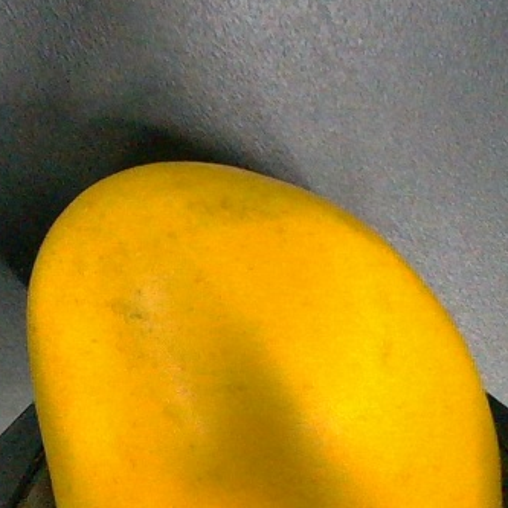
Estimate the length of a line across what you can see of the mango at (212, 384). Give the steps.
Real size ≈ 5.5 cm
Edge pixels: (34, 384), (481, 384)
Size in pixels = 481 - 34 = 447 px
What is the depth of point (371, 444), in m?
0.06
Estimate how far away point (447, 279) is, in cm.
11.1
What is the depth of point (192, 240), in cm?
6.9
